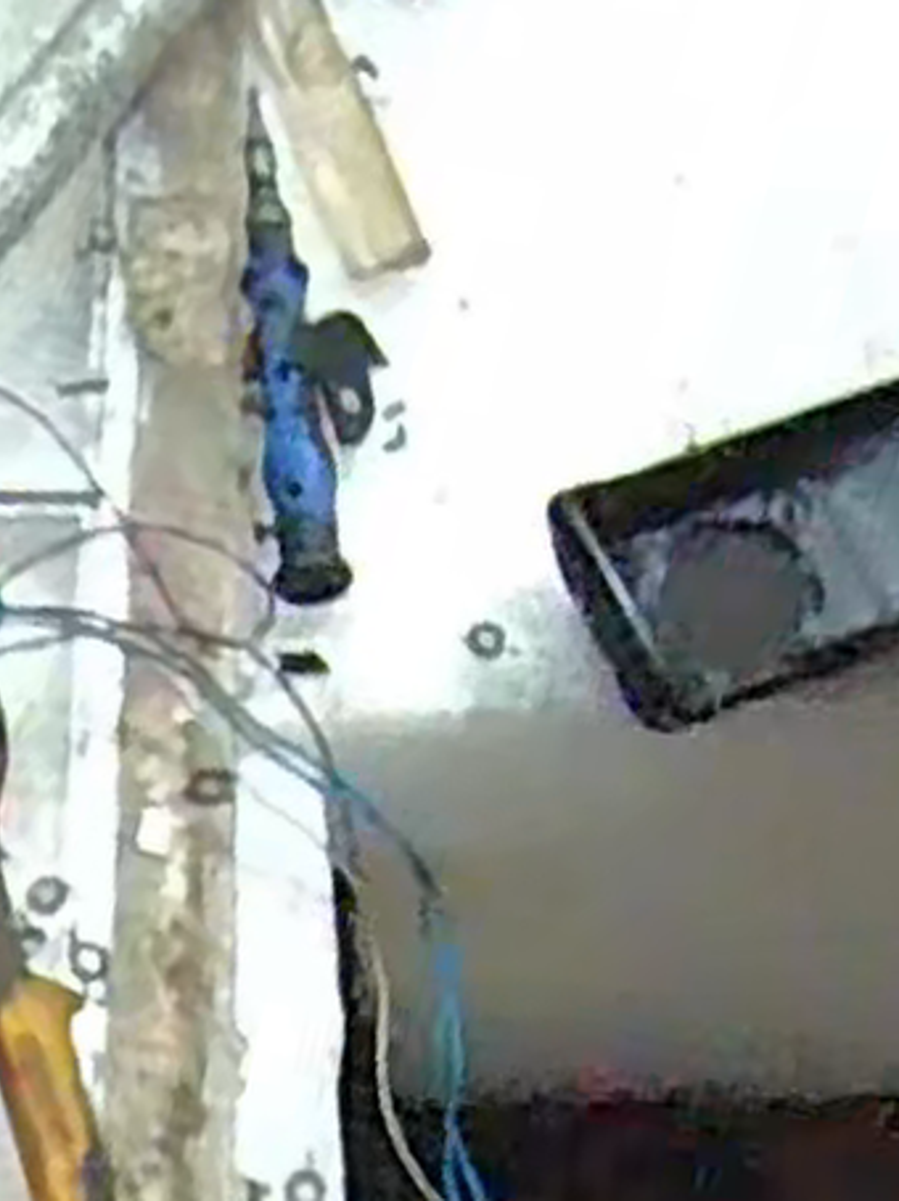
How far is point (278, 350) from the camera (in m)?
0.50
